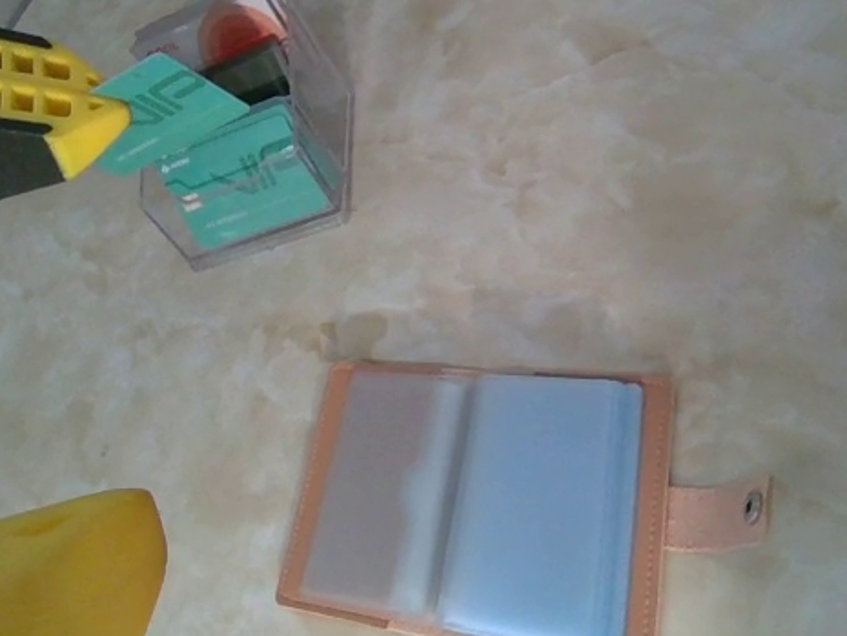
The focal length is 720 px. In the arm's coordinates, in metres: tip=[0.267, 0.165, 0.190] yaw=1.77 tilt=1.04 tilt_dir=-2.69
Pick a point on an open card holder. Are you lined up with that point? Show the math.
Open card holder: pixel (476, 511)
Spot straight below the gripper: (726, 616)
Error right in the picture ≈ -0.088 m
Error up in the picture ≈ 0.039 m
Picture right, in the arm's axes = (cos(yaw), sin(yaw)) = (cos(1.77), sin(1.77)) = (-0.198, 0.980)
Picture up, in the arm's axes = (-sin(yaw), cos(yaw)) = (-0.980, -0.198)
Move = error right × picture right + error up × picture up = -0.088 × (-0.198, 0.980) + 0.039 × (-0.980, -0.198) = (-0.021, -0.094) m
Target = tip + move = (0.267, 0.165) + (-0.021, -0.094) = (0.246, 0.071) m
Distance to move = √((-0.021)² + (-0.094)²) = 0.096 m
Lined up (within 0.02 m)? 0.096 ≥ 0.02, so no
